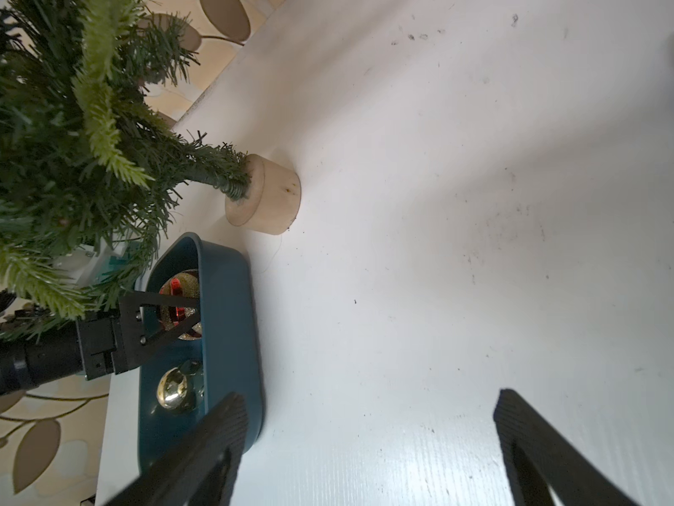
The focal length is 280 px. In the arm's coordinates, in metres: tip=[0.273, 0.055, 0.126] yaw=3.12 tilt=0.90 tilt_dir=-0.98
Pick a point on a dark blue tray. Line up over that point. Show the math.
Dark blue tray: pixel (230, 328)
Going straight down, the gripper lands at: (473, 365)
Gap right in the image ≈ -0.243 m
Gap up in the image ≈ 0.018 m
Image right, in the arm's axes = (cos(yaw), sin(yaw)) = (cos(3.12), sin(3.12)) = (-1.000, 0.022)
Image up, in the arm's axes = (-sin(yaw), cos(yaw)) = (-0.022, -1.000)
Move = gap right · image right + gap up · image up = -0.243 · (-1.000, 0.022) + 0.018 · (-0.022, -1.000) = (0.243, -0.023) m
Goal = tip + move = (0.273, 0.055) + (0.243, -0.023) = (0.516, 0.032) m
Length of the move = √(0.243² + (-0.023)²) = 0.244 m
Lined up already (within 0.02 m)? 0.244 ≥ 0.02, so no
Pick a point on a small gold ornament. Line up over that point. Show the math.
Small gold ornament: pixel (175, 388)
Going straight down, the gripper lands at: (473, 365)
Gap right in the image ≈ -0.344 m
Gap up in the image ≈ -0.051 m
Image right, in the arm's axes = (cos(yaw), sin(yaw)) = (cos(3.12), sin(3.12)) = (-1.000, 0.022)
Image up, in the arm's axes = (-sin(yaw), cos(yaw)) = (-0.022, -1.000)
Move = gap right · image right + gap up · image up = -0.344 · (-1.000, 0.022) + (-0.051) · (-0.022, -1.000) = (0.345, 0.043) m
Goal = tip + move = (0.273, 0.055) + (0.345, 0.043) = (0.618, 0.098) m
Length of the move = √(0.345² + 0.043²) = 0.348 m
Lined up already (within 0.02 m)? 0.348 ≥ 0.02, so no
